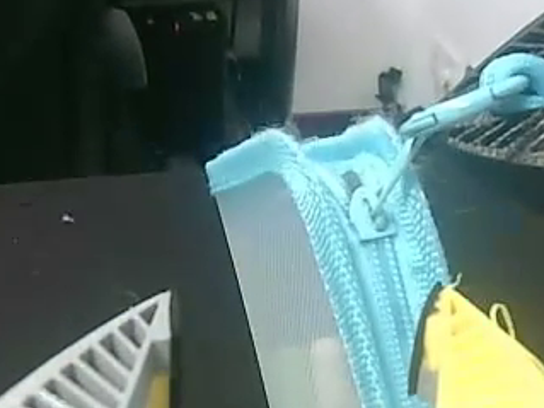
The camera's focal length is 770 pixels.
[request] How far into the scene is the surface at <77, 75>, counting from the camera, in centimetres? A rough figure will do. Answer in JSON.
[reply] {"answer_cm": 70}
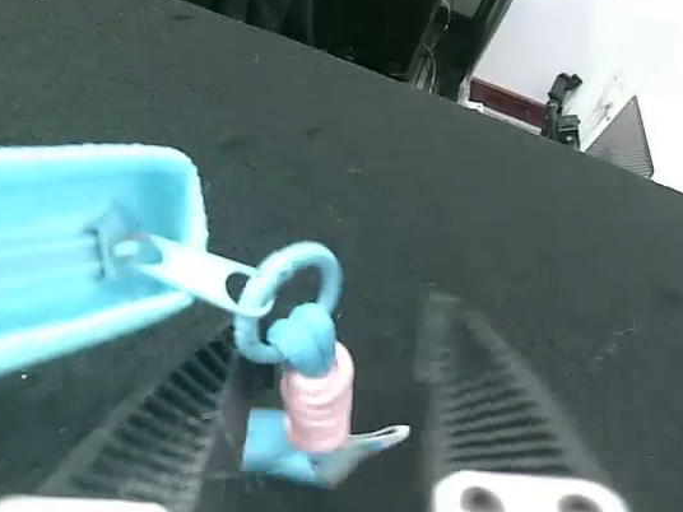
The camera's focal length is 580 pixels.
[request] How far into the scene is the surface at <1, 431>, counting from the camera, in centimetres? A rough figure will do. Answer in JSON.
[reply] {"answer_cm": 20}
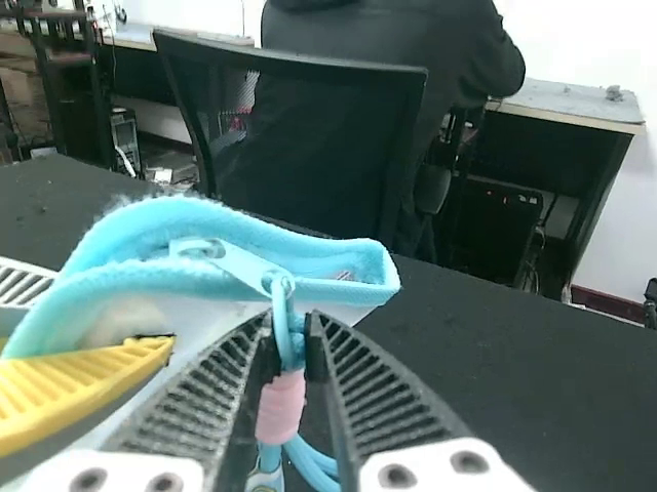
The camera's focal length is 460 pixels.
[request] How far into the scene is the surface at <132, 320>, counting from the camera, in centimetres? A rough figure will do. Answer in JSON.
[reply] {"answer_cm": 14}
